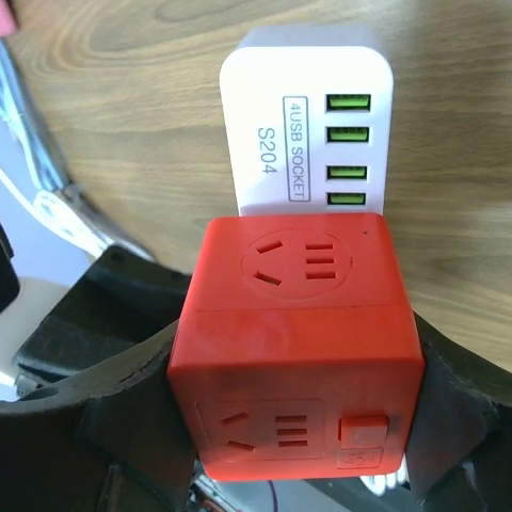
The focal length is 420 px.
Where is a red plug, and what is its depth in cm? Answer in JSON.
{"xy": [298, 363], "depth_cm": 8.9}
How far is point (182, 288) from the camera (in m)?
0.223
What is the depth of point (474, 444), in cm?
6.6
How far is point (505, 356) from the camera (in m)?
0.228
